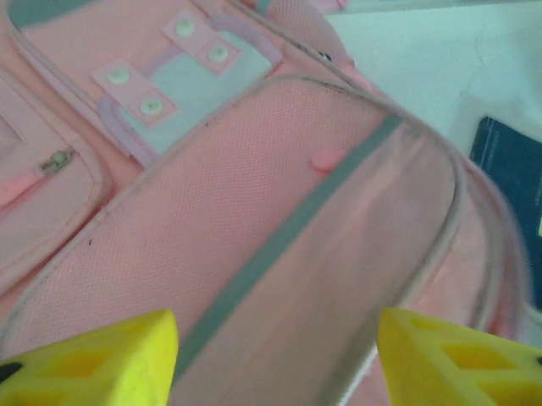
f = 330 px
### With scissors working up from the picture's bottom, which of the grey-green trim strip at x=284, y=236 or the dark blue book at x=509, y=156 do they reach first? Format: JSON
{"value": "the grey-green trim strip"}

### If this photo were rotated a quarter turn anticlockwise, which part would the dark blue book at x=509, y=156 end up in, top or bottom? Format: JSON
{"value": "top"}

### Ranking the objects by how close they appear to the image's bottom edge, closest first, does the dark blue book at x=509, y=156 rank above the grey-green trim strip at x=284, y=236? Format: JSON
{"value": "no"}

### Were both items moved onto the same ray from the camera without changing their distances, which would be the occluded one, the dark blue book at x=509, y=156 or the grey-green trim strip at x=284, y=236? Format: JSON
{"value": "the dark blue book"}

